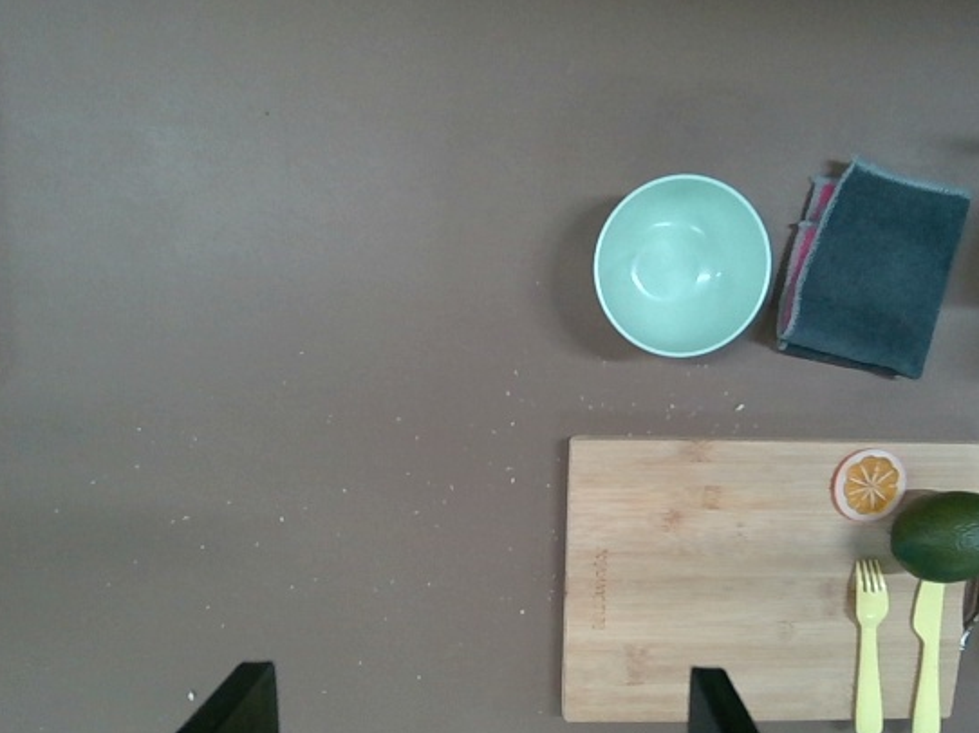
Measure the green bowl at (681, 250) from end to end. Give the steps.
True span ≈ 12.0 cm
Edge pixels: (682, 176), (682, 356)
Span in the image = 356 − 176 = 180 px
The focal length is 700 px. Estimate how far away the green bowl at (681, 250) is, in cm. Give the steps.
Depth = focal length × true span ÷ span in the image = 700 × 12.0 ÷ 180 = 46.7 cm
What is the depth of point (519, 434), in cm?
53.8
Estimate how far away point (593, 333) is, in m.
0.525
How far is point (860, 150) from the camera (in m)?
0.506
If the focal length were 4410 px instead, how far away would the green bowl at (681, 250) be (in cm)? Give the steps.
Depth = focal length × true span ÷ span in the image = 4410 × 12.0 ÷ 180 = 294.0 cm
